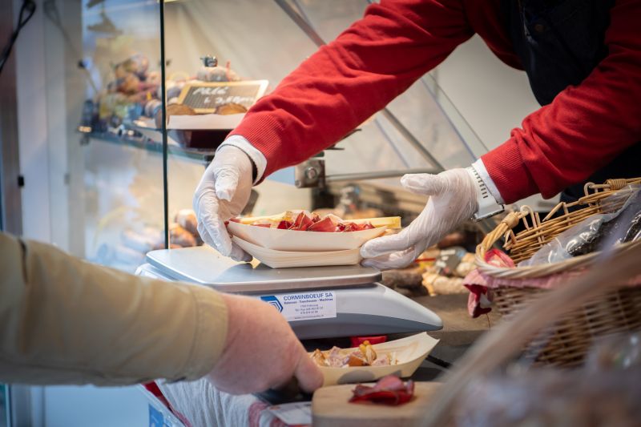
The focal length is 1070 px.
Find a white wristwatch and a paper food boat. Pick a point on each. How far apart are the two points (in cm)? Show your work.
White wristwatch: pixel (484, 198), depth ≈ 140.9 cm
Paper food boat: pixel (307, 236), depth ≈ 130.1 cm
Difference across the image ≈ 23.7 cm
Depth difference = 140.9 - 130.1 = 10.8 cm
Distance = sqrt(difference across the image^2 + depth difference^2) = sqrt(23.7^2 + 10.8^2) = 26.0 cm
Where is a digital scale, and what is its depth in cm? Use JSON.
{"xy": [302, 293], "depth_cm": 122.7}
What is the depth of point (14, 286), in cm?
92.1
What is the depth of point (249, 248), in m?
1.313
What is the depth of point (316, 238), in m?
1.303
